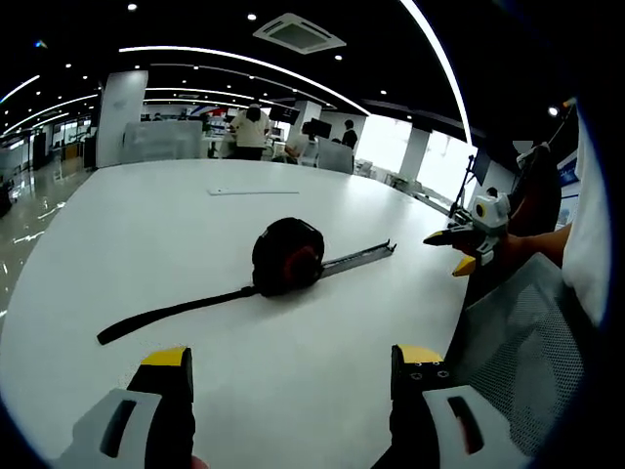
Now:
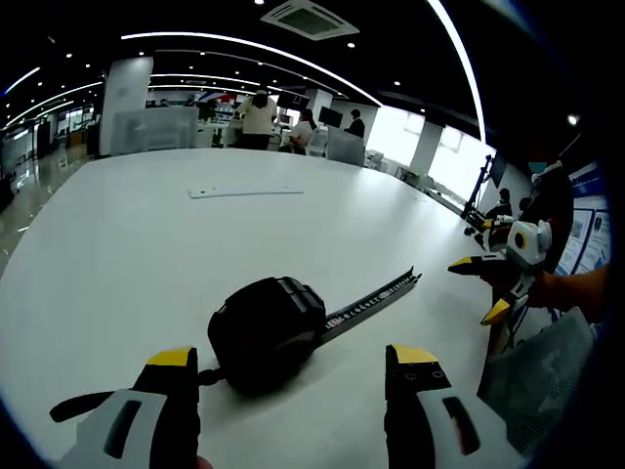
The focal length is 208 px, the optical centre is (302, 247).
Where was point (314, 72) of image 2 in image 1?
[304, 85]
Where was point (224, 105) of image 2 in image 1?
[215, 118]
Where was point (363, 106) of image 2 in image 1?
[352, 116]
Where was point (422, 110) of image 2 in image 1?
[409, 117]
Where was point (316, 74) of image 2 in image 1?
[306, 87]
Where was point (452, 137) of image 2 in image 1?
[439, 141]
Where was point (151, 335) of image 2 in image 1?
[201, 272]
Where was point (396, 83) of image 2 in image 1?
[383, 92]
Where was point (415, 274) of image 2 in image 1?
[391, 244]
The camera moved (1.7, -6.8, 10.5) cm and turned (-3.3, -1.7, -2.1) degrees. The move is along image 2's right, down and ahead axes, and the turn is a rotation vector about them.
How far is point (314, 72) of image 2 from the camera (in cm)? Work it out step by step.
In image 1: (304, 85)
Lens distortion: too large to triangulate
Estimated depth: about 431.6 cm
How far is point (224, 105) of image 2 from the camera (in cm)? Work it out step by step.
In image 1: (215, 118)
Lens distortion: too large to triangulate
Estimated depth: about 486.1 cm
